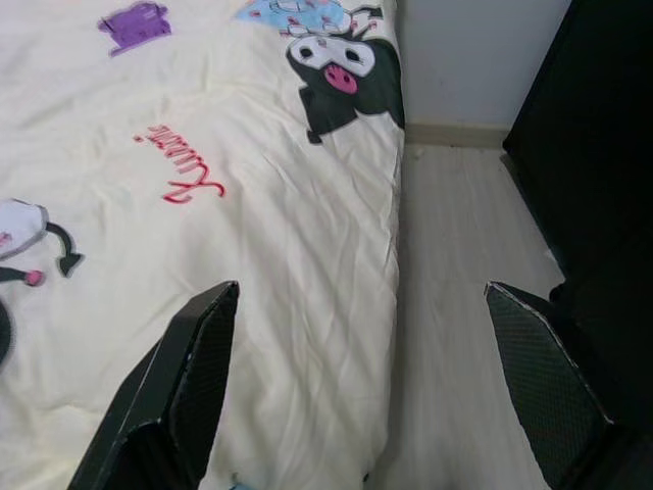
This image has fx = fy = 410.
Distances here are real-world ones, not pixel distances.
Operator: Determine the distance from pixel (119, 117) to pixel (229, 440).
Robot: 31.4 centimetres
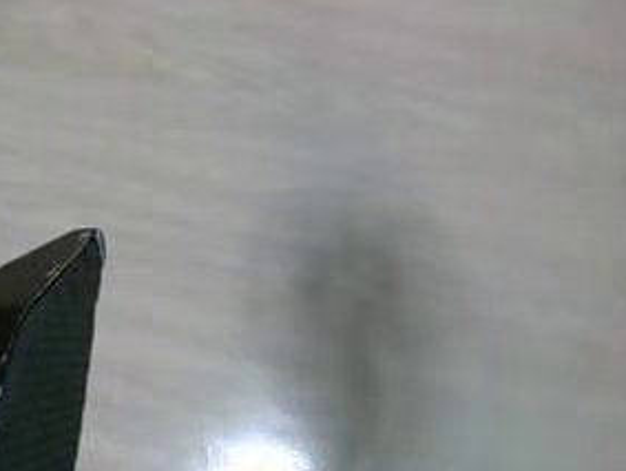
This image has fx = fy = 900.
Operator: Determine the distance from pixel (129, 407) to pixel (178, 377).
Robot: 4.2 centimetres
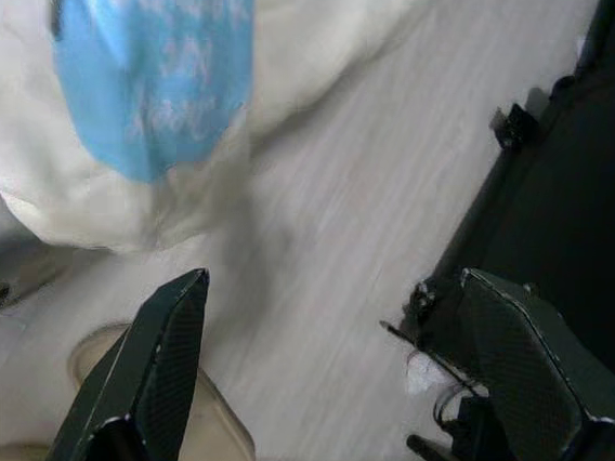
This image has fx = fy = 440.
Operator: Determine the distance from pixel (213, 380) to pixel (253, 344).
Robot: 7.0 centimetres
